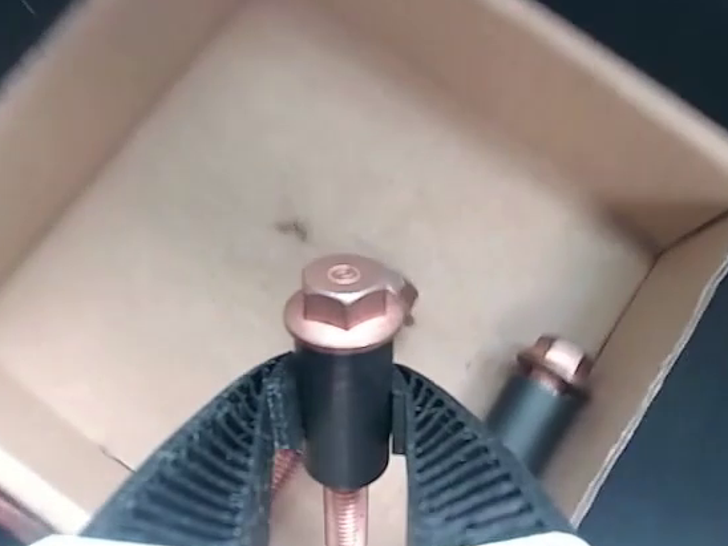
> Find the depth of the surface at (174, 518).
(A) 8.7 centimeters
(B) 21.9 centimeters
(C) 34.7 centimeters
(D) 13.8 centimeters
A
> From the surface at (691, 389), how far is the surface at (299, 97)?
(A) 27.1 centimeters
(B) 14.7 centimeters
(C) 49.8 centimeters
(D) 91.7 centimeters
B
> Where along the depth axis is the surface at (698, 498), counting from the camera?
(A) 29.6 centimeters
(B) 17.3 centimeters
(C) 50.7 centimeters
B
> distance camera the surface at (249, 258)
(A) 17.6 centimeters
(B) 32.1 centimeters
A
> If I'm looking through this camera, how far away is the surface at (299, 97)?
(A) 38.3 centimeters
(B) 18.9 centimeters
B
> Depth of the surface at (445, 5) from the viewer?
(A) 29.4 centimeters
(B) 16.7 centimeters
(C) 51.8 centimeters
B
> is the surface at (388, 437) nearer to camera compared to the surface at (691, 389)
(A) Yes
(B) No
A
